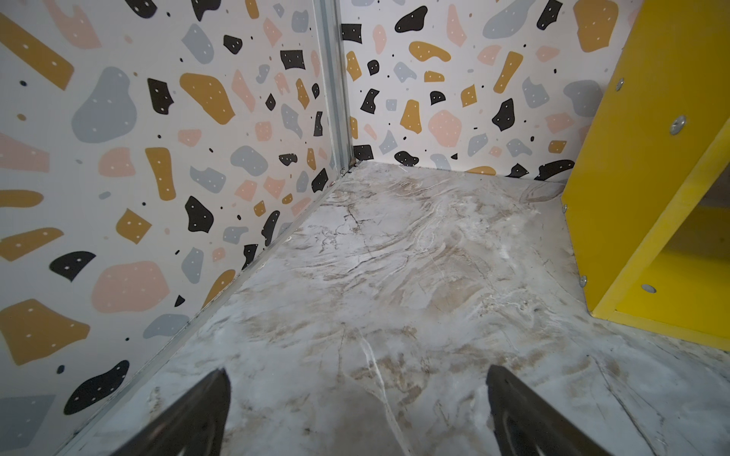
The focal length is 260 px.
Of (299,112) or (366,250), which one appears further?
(299,112)

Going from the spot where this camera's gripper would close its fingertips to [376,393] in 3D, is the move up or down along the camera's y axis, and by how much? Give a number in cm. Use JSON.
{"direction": "down", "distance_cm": 5.3}

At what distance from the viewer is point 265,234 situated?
0.404m

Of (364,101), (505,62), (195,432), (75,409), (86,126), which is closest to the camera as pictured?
(195,432)

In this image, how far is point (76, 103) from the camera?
7.91 inches

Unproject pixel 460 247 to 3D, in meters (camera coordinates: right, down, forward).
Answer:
(0.117, 0.009, 0.299)

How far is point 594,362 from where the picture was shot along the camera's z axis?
191 mm

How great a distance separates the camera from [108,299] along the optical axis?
237mm

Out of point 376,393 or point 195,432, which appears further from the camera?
point 376,393

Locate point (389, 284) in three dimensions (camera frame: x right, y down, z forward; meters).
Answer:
(0.031, 0.043, 0.266)

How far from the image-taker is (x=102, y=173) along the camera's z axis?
0.220 meters

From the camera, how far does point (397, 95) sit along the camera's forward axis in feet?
1.499

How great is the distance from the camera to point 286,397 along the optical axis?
18.9 cm

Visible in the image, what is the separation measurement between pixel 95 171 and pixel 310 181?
303 millimetres

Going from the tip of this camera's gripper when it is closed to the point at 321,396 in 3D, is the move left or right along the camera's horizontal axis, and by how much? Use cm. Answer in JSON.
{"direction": "left", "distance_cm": 2.7}

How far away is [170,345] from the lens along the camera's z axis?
0.291 metres

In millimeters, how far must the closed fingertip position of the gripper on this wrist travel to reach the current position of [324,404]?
109

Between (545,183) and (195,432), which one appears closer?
(195,432)

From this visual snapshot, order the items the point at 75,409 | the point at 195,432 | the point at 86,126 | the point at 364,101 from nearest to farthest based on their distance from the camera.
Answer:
1. the point at 195,432
2. the point at 86,126
3. the point at 75,409
4. the point at 364,101

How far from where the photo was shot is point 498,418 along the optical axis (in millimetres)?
86

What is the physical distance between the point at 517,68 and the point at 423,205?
23.1 cm

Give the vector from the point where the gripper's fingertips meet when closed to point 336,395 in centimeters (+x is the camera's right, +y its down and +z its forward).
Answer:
(-1.6, 5.5, 9.2)

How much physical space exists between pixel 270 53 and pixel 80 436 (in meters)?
0.441

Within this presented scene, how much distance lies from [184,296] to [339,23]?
455mm

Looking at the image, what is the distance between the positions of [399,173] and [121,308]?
1.335 feet

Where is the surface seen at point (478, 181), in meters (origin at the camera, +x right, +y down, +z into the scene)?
(0.191, -0.089, 0.415)

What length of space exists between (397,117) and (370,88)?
0.069 meters
